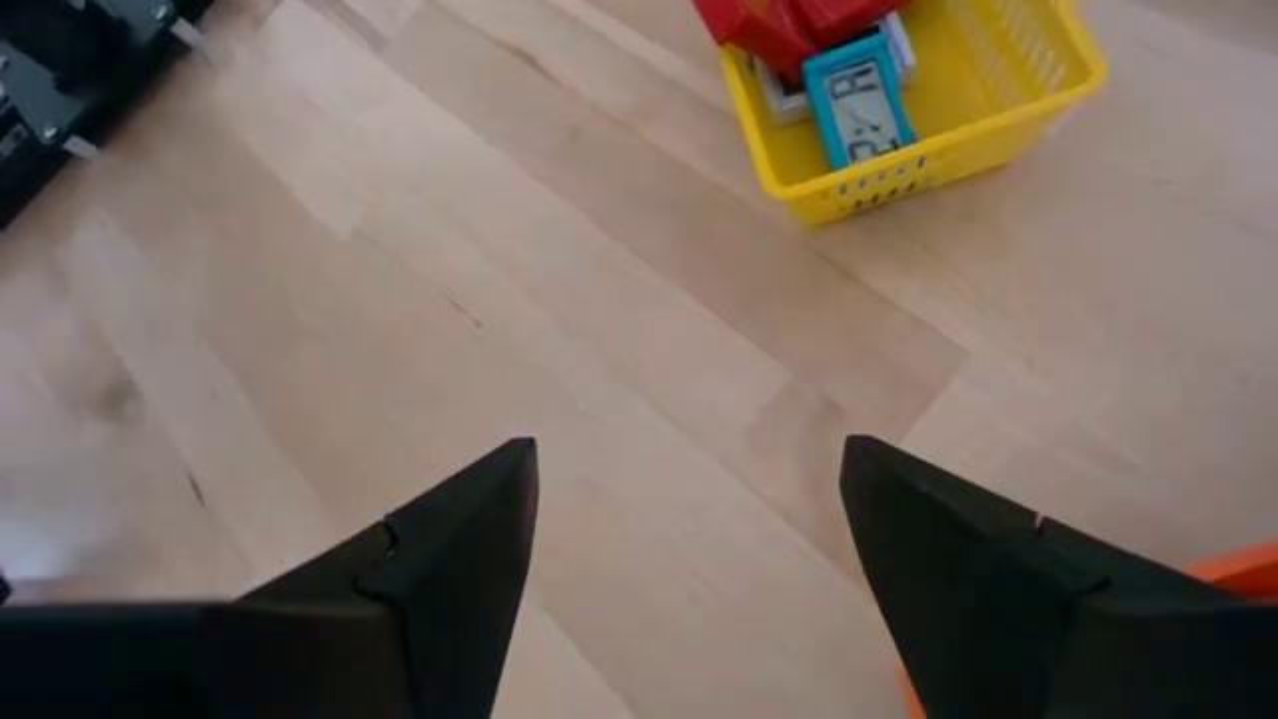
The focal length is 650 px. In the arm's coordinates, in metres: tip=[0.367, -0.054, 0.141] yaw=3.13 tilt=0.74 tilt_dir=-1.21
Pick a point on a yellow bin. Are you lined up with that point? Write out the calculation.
Yellow bin: at (1009, 70)
Spot straight below the gripper: (792, 523)
Error right in the image ≈ 0.098 m
Error up in the image ≈ 0.168 m
Image right, in the arm's axes = (cos(yaw), sin(yaw)) = (cos(3.13), sin(3.13)) = (-1.000, 0.012)
Image up, in the arm's axes = (-sin(yaw), cos(yaw)) = (-0.012, -1.000)
Move = error right * image right + error up * image up = 0.098 * (-1.000, 0.012) + 0.168 * (-0.012, -1.000) = (-0.100, -0.167) m
New position = tip + move = (0.367, -0.054) + (-0.100, -0.167) = (0.267, -0.221) m
Distance to move = sqrt((-0.100)^2 + (-0.167)^2) = 0.195 m
Lined up (within 0.02 m)? 0.195 >= 0.02, so no
